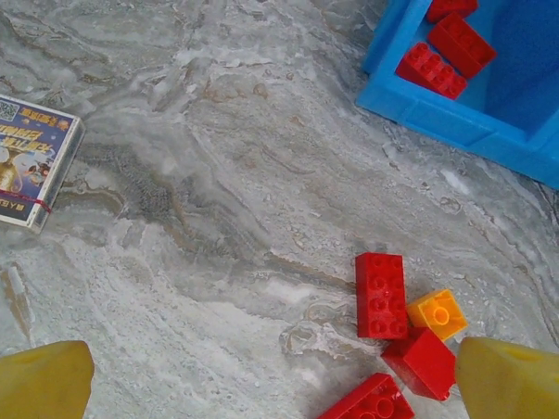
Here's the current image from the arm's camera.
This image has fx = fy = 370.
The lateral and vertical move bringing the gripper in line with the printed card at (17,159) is 6.9 inches left and 0.2 inches up.
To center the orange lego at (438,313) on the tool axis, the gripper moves 5.1 inches right and 4.5 inches down.
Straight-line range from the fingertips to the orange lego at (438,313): 9.2 inches.
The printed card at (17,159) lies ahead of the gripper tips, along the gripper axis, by 6.7 inches.
